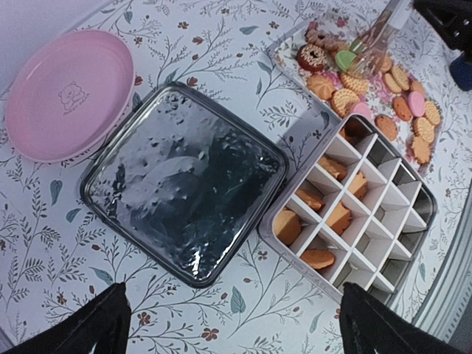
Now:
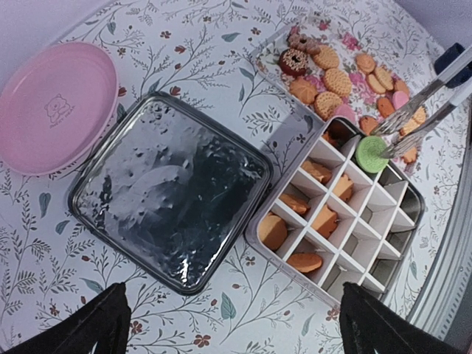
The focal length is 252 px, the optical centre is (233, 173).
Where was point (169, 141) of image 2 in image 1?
[185, 132]
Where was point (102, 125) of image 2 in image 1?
[117, 113]
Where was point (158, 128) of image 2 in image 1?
[174, 118]
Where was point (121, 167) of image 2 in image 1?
[135, 156]
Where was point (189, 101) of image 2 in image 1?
[206, 92]
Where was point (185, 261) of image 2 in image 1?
[197, 253]
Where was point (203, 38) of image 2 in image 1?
[221, 30]
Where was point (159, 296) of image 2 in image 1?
[169, 288]
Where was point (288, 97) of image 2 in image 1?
[305, 93]
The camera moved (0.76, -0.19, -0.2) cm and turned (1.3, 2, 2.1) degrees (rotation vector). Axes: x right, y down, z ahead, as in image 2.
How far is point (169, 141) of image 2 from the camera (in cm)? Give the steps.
In image 1: (185, 132)
Lens distortion: small
Corrected for the turn = (185, 132) rotated by (-1.3, -2, -2.1) degrees = (175, 140)
Shift in x = 175 - 169 = 6 px, too small to triangulate
Depth ≈ 28.9 cm
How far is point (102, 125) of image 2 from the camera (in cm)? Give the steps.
In image 1: (117, 113)
Lens distortion: too large to triangulate
Depth ≈ 26.1 cm
